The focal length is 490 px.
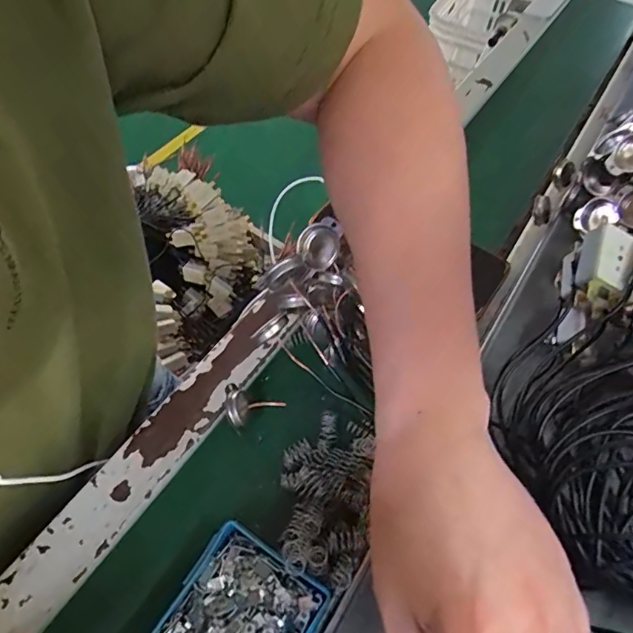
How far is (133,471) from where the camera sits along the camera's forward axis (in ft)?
1.022

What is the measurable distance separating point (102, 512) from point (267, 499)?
106mm

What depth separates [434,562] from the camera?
0.189 meters

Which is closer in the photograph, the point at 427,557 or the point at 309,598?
the point at 427,557

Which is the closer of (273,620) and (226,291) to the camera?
(273,620)

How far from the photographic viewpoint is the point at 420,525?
0.647 ft

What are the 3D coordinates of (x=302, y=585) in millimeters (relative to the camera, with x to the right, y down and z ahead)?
(-8, 147, 269)

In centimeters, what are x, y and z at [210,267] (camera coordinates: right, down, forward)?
(-17.8, -8.3, 82.9)

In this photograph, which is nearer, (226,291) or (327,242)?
(327,242)

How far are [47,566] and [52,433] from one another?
75 mm

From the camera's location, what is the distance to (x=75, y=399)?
1.023 ft

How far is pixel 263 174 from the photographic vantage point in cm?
87.7

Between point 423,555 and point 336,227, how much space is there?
174 mm

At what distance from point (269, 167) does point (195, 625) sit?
73.4cm

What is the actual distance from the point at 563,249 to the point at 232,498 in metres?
0.324

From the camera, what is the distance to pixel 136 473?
0.311 m

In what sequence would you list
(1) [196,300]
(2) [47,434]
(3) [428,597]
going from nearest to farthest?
(3) [428,597] < (2) [47,434] < (1) [196,300]

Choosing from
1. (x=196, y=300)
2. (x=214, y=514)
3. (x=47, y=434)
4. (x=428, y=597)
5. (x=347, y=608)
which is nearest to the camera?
(x=428, y=597)

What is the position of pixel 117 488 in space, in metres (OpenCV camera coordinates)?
(-0.123, 0.106, 0.305)

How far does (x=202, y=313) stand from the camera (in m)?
0.799

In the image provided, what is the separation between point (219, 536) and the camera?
10.90 inches

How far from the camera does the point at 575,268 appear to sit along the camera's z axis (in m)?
0.302

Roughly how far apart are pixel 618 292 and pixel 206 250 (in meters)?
0.649
